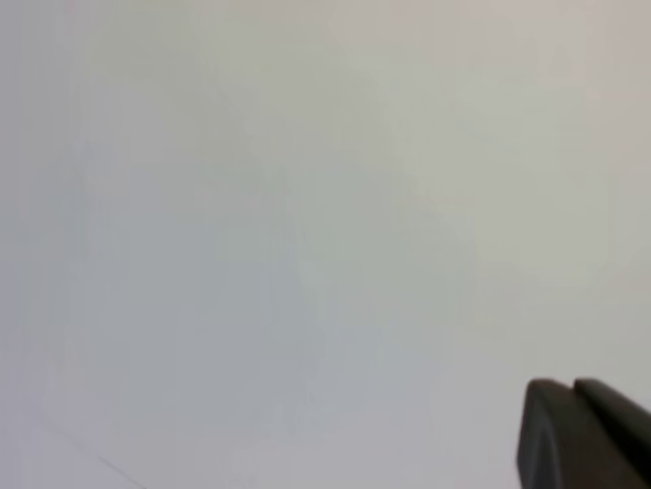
Input: Where along the depth axis is pixel (445,20), counting from the camera?
Output: about 15.1 in
Input: How far is pixel (110,243) from pixel (272,249)?
Output: about 4.7 in
Input: does pixel (237,92) exceed 40 in in distance from the camera
Output: nope
Input: In this picture, how far from the camera is pixel (611,140)?
Output: about 15.3 in
Input: I want to know how far pixel (229,262) is from the camera.
Output: about 17.4 in
Input: Estimate the distance from the camera to pixel (648,187).
Output: about 15.5 in
